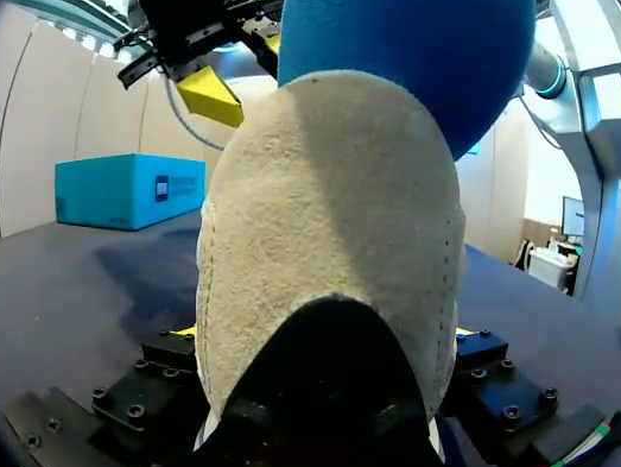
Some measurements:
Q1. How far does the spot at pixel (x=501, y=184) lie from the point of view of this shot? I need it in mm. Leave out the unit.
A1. 2044

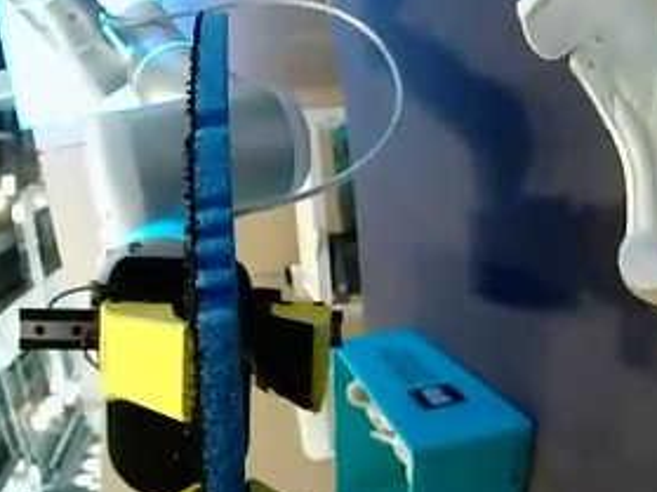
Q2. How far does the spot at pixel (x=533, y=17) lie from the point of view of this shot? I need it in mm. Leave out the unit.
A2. 175

